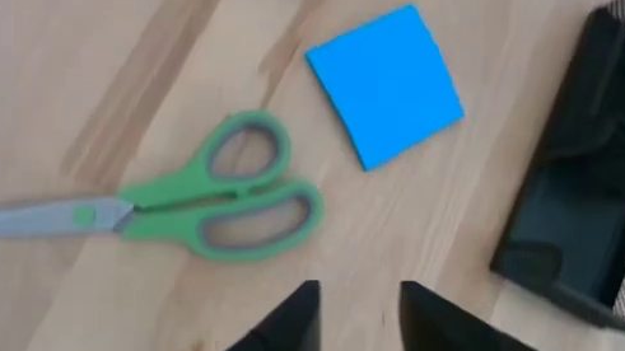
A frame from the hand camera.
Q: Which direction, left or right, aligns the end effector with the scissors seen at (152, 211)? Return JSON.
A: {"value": "left"}
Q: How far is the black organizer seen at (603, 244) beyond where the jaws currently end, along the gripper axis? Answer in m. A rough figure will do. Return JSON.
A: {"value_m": 0.17}
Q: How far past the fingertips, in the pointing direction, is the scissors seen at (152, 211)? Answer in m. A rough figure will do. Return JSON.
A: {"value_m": 0.10}
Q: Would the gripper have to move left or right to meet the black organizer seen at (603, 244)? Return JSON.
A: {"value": "right"}
